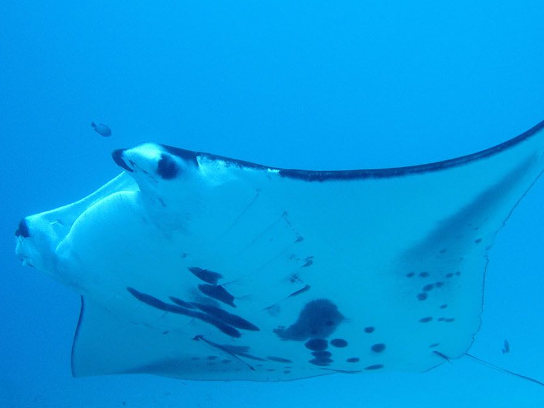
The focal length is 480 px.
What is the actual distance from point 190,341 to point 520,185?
6.58 ft

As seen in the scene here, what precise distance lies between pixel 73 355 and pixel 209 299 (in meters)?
1.53

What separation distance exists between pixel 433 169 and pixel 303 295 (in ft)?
2.92

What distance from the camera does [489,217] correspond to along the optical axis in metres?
2.08

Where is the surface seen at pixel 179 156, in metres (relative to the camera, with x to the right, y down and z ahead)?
(-0.33, -0.17, 1.74)

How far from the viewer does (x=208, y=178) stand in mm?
1768

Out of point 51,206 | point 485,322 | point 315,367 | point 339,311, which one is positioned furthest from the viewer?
point 51,206

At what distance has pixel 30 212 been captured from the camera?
37.1 meters

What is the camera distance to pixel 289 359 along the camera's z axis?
9.56 feet

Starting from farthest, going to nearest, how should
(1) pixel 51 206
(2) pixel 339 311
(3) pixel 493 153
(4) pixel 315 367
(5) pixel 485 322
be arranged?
(1) pixel 51 206
(5) pixel 485 322
(4) pixel 315 367
(2) pixel 339 311
(3) pixel 493 153

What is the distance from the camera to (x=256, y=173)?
173 cm

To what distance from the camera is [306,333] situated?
2.57 metres

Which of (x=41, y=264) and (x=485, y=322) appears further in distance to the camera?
(x=485, y=322)

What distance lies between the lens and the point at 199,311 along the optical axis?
8.33 feet

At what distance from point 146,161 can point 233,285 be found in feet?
2.50

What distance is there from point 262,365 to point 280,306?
3.01 feet

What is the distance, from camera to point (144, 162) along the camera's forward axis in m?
1.72

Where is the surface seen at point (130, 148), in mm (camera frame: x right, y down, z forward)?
(-530, -210, 1811)

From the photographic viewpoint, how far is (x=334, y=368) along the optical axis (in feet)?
10.1

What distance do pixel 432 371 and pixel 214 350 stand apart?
21595 millimetres

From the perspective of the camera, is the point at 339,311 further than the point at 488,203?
Yes

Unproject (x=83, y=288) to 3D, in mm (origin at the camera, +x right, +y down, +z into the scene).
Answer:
(-984, 441, 2524)

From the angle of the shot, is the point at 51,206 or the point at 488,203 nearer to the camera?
the point at 488,203
